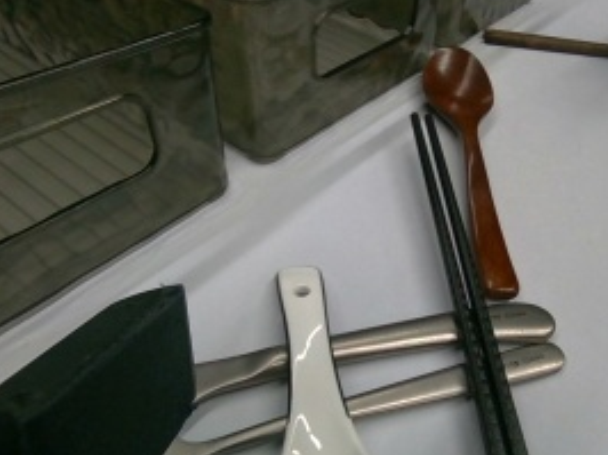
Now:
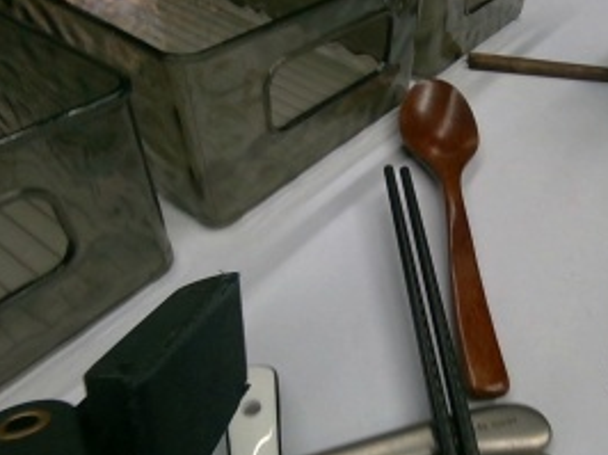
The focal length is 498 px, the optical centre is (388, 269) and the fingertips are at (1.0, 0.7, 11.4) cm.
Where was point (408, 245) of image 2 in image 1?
[432, 177]
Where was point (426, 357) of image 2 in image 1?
[449, 263]
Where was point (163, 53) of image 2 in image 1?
out of view
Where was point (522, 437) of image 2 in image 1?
[530, 328]
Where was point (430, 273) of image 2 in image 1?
[452, 199]
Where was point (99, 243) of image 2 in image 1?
[176, 158]
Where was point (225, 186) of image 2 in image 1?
[273, 125]
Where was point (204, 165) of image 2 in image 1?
[258, 104]
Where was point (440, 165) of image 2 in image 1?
[459, 118]
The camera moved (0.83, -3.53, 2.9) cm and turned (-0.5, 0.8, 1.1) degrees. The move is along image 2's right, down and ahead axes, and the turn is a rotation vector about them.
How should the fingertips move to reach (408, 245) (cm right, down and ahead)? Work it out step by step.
In image 1: (432, 177)
Lens distortion: small
With the camera's turn undone = (432, 177) rotated by (0.5, -0.8, -1.1) degrees = (423, 172)
Shift in y = 172 - 245 = -73 px
Pixels from centre = 172 - 269 = -97 px
Depth = (focal length × move down - pixels from centre × move ahead) / shift = (498 × (-3.53) - (-97) × 2.9) / (-73) = (-1757.94 - (-281.3)) / (-73) = -1476.64 / (-73) = 20.2 cm
Right of the camera = (x - centre x) × depth / focal length = (408 - 388) × 20.2 / 498 = 0.8 cm
Down from the camera = (y - centre y) × depth / focal length = (245 - 269) × 20.2 / 498 = -1.0 cm
From the fingertips = (right, down, depth) - fingertips = (0.8, -1.0, 20.2) - (1.0, 0.7, 11.4) = (-0.2, -1.7, 8.8) cm
Would closing now pinch that exact spot? no
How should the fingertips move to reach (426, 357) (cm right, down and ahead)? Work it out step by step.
In image 1: (449, 263)
Lens distortion: small
With the camera's turn undone = (449, 263) rotated by (0.5, -0.8, -1.1) degrees = (442, 258)
Shift in y = 258 - 357 = -99 px
Pixels from centre = 258 - 269 = -11 px
Depth = (focal length × move down - pixels from centre × move ahead) / shift = (498 × (-3.53) - (-11) × 2.9) / (-99) = (-1757.94 - (-31.9)) / (-99) = -1726.04 / (-99) = 17.4 cm
Right of the camera = (x - centre x) × depth / focal length = (426 - 388) × 17.4 / 498 = 1.3 cm
Down from the camera = (y - centre y) × depth / focal length = (357 - 269) × 17.4 / 498 = 3.1 cm
From the fingertips = (right, down, depth) - fingertips = (1.3, 3.1, 17.4) - (1.0, 0.7, 11.4) = (0.3, 2.4, 6.0) cm
Would closing now pinch that exact spot? no
